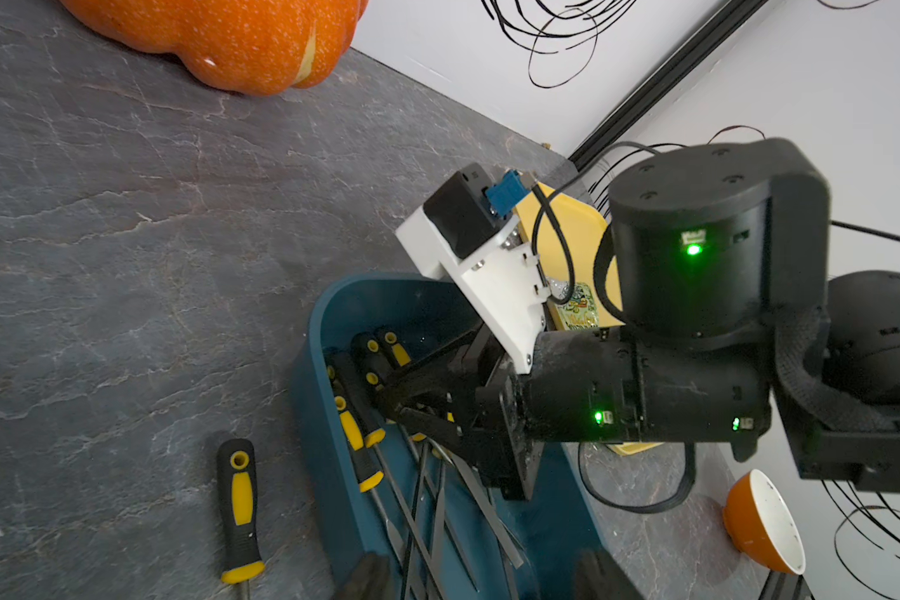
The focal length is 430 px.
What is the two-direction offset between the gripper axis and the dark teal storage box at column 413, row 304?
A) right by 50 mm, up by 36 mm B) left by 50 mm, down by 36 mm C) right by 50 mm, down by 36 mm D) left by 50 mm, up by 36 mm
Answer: B) left by 50 mm, down by 36 mm
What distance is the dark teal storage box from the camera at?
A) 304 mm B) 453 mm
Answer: A) 304 mm
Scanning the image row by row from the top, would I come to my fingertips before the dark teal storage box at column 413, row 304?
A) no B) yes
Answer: A) no
